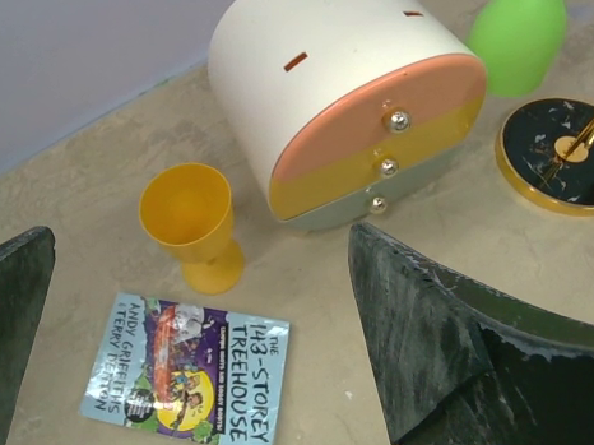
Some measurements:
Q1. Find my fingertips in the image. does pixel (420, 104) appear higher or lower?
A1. Higher.

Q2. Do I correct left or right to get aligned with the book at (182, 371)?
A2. Left.

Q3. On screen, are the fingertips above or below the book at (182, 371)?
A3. Above.

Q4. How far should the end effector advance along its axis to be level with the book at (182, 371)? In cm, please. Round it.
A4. Roughly 10 centimetres.

